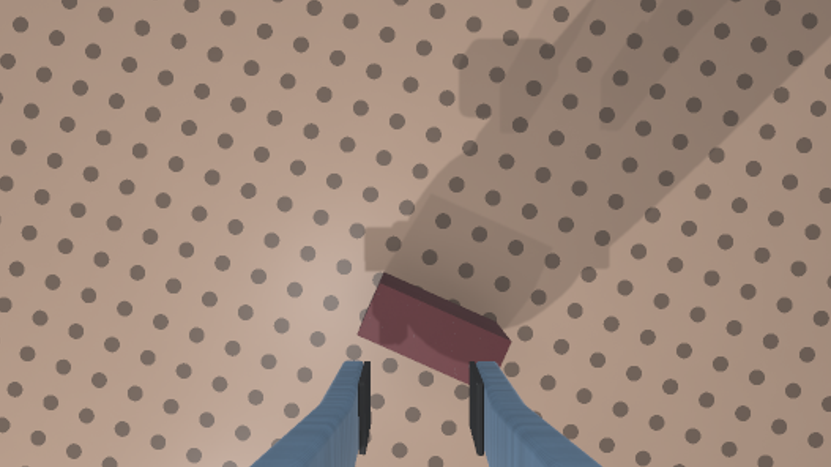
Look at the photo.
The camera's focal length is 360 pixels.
**How far is the fingertip position from the spot at pixel <32, 112> (cm)? Leave out the unit.**
24.8

**Give the fingertip-relative position of the block at <431, 328>, gripper frame. Use cm.**
0.7 right, 0.6 up and 4.5 forward

**Suppose you drive the end effector forward by 3 centimeters. Would you still come up short of the spot at pixel <126, 415>? (Y/N)**
Y

**lateral offset of the spot at pixel <126, 415> from the gripper fingers (cm)?**
15.9 left

